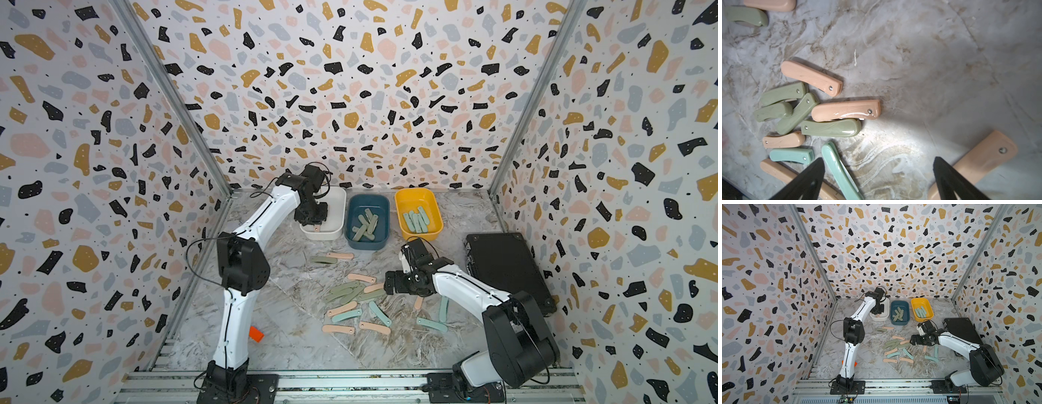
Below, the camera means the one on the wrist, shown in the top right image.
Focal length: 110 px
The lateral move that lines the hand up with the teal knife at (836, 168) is 6.1 cm left.
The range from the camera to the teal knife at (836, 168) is 15.5 cm.
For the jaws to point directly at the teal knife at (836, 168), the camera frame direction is down.
